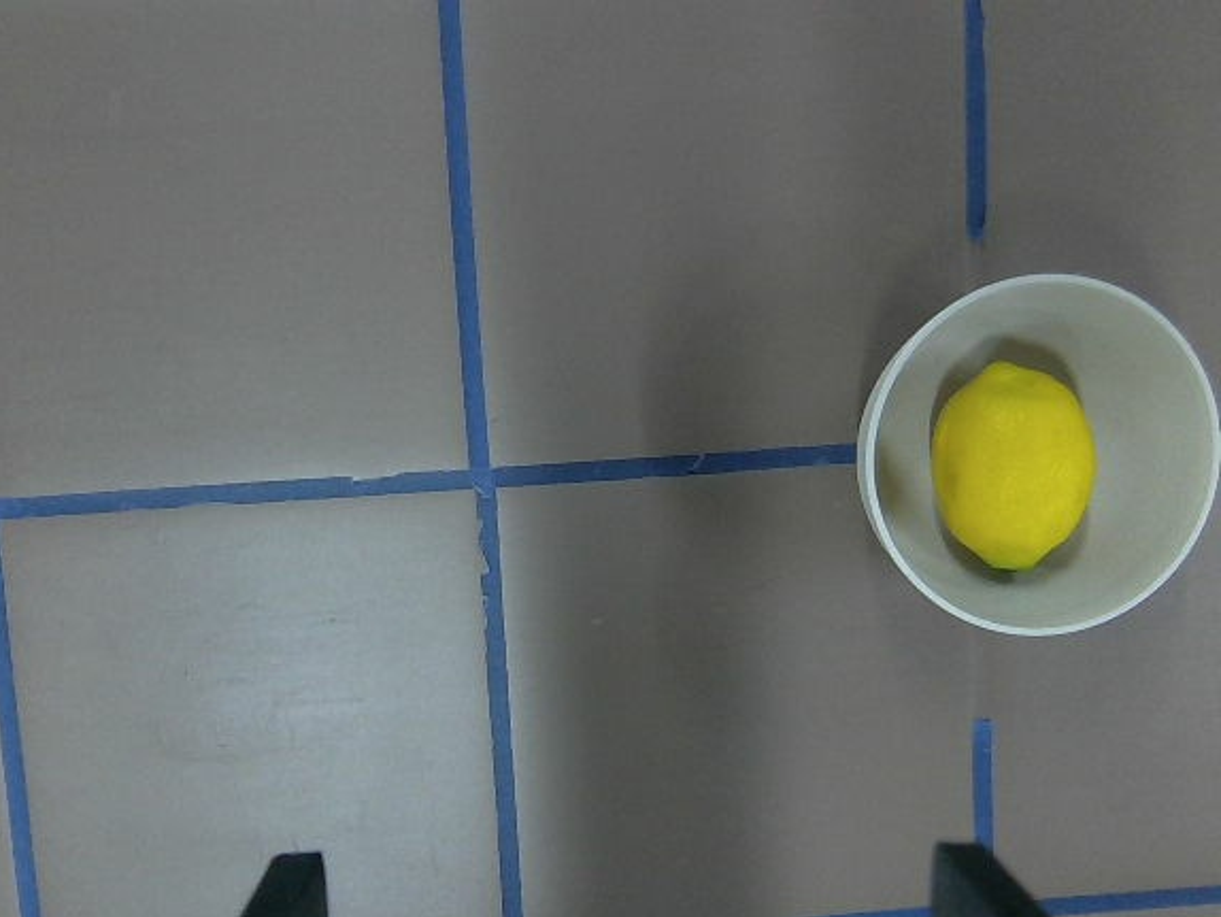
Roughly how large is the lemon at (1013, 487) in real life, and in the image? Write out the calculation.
True span ≈ 9.2 cm
Endpoints: (1013, 364), (1013, 569)
Span in pixels = 569 - 364 = 205 px
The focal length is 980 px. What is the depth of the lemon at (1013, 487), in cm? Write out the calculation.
Distance = focal length * true span / span in pixels = 980 * 9.2 / 205 = 44.0 cm
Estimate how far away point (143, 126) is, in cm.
45.7
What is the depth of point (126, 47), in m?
0.45
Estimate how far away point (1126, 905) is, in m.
0.51
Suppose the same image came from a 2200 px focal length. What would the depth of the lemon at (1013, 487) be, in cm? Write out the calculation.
Distance = focal length * true span / span in pixels = 2200 * 9.2 / 205 = 98.7 cm
